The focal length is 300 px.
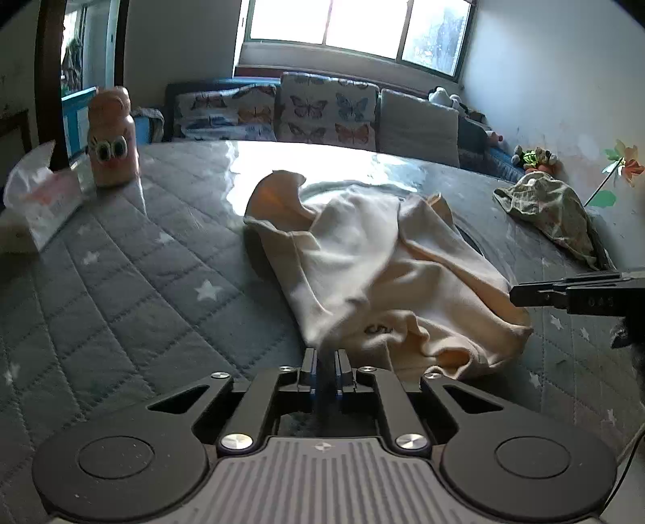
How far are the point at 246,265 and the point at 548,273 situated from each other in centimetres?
43.1

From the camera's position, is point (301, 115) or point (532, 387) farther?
point (301, 115)

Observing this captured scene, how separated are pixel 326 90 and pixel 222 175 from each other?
1489 millimetres

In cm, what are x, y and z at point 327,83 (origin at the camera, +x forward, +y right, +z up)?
(151.1, 2.0, 119.6)

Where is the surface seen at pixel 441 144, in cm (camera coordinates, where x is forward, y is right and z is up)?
(176.7, 79.7, 93.4)

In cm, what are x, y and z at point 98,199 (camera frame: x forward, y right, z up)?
(32.6, -32.6, 11.9)

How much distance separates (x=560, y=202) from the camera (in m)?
0.464

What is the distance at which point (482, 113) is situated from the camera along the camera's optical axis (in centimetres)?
208.0

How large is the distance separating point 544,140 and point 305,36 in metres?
2.106

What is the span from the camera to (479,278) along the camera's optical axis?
0.237 meters

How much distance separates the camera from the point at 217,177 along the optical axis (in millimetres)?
411

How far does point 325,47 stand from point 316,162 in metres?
2.356

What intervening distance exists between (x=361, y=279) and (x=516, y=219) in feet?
1.535

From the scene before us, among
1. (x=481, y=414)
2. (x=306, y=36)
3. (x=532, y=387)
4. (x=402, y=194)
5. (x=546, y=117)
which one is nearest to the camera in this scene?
(x=481, y=414)

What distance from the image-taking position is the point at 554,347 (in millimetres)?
242

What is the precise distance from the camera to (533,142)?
1.611 metres

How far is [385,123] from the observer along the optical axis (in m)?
1.705

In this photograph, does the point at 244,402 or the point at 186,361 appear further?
the point at 186,361

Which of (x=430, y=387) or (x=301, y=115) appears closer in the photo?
(x=430, y=387)

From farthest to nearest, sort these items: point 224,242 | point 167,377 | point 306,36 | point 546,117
point 306,36
point 546,117
point 224,242
point 167,377

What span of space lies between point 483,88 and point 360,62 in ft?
3.749

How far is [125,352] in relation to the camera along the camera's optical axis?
180 mm

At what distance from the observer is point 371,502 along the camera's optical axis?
4.2cm
